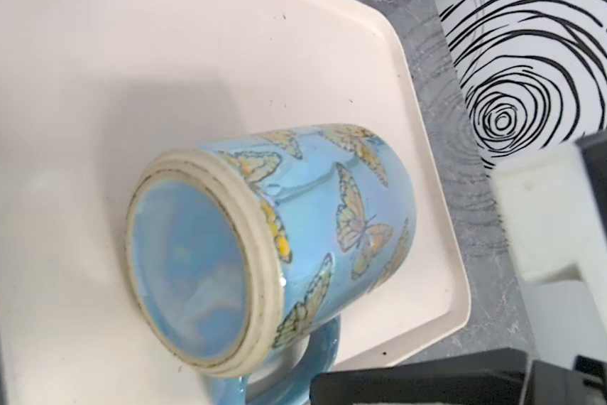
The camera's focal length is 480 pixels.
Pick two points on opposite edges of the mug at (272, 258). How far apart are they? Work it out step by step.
Physical size ~ 9.0 cm
Edge pixels: (145, 170), (344, 307)
Apparent size = sqrt((344 - 145)**2 + (307 - 170)**2) = 242 px
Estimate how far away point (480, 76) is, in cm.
61.7
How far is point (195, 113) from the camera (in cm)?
26.3
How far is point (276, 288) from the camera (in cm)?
15.4
